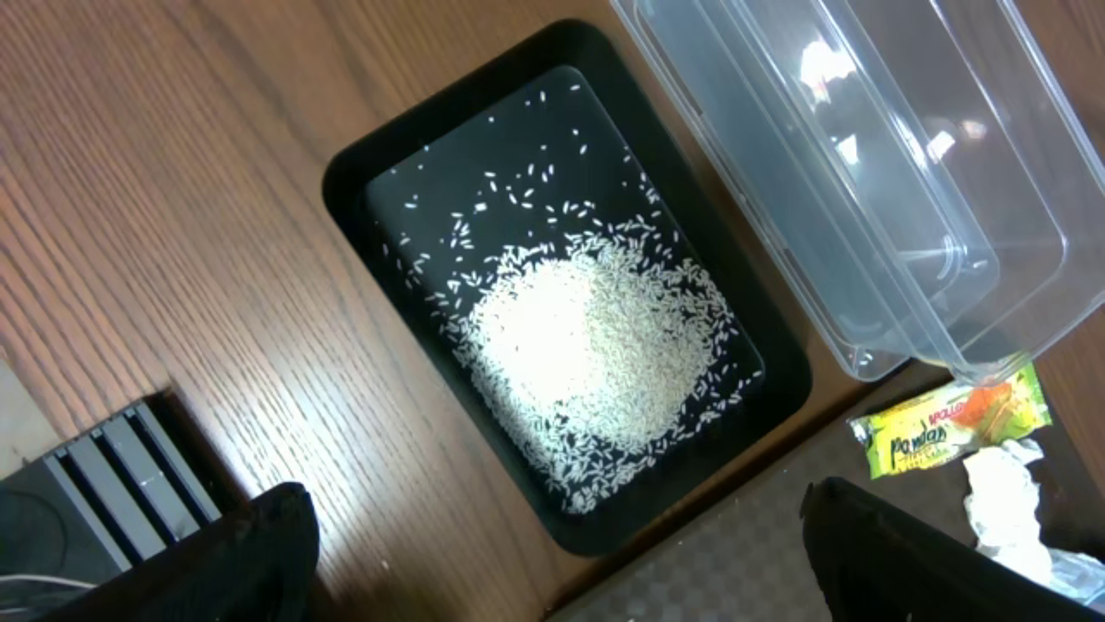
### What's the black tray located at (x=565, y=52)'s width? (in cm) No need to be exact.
20

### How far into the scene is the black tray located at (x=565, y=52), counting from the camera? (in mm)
349

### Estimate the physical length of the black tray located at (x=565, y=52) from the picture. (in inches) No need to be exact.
11

